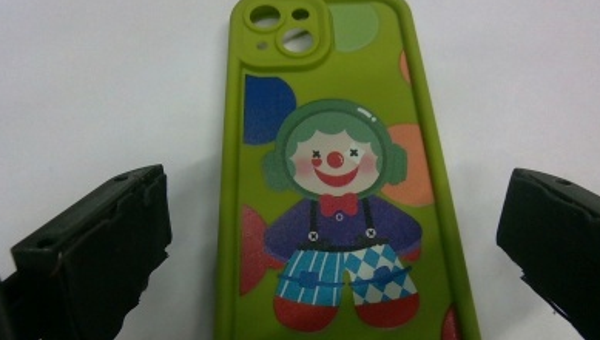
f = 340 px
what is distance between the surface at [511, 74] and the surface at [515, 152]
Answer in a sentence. The 3D distance between the surface at [511, 74] and the surface at [515, 152] comes to 3.6 centimeters.
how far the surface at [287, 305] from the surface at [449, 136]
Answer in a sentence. The distance of the surface at [287, 305] from the surface at [449, 136] is about 8.6 centimeters.
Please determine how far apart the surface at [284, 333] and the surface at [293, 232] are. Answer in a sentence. The surface at [284, 333] and the surface at [293, 232] sit about 2.9 centimeters from each other.
